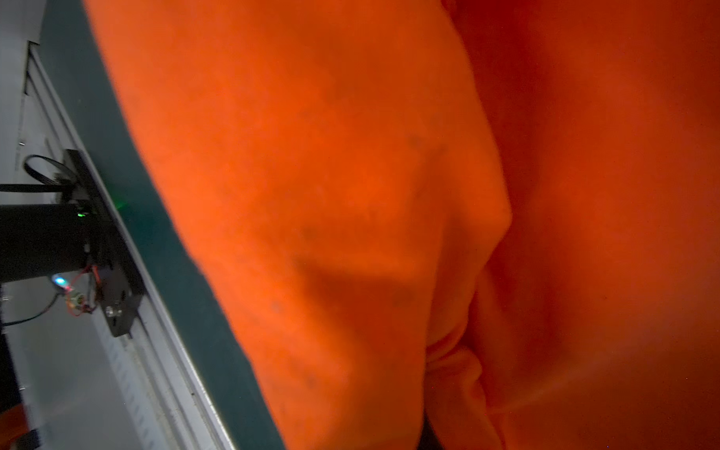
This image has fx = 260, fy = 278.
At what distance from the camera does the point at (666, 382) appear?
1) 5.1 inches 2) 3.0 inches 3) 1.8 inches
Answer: 2
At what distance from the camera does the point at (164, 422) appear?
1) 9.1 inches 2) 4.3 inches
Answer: 1
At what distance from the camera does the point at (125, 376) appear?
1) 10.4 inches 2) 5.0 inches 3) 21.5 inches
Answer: 1
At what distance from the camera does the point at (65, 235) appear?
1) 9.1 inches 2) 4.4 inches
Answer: 1
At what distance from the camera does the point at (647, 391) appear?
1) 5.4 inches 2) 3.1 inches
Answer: 2
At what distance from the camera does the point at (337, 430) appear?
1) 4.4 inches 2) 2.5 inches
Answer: 2
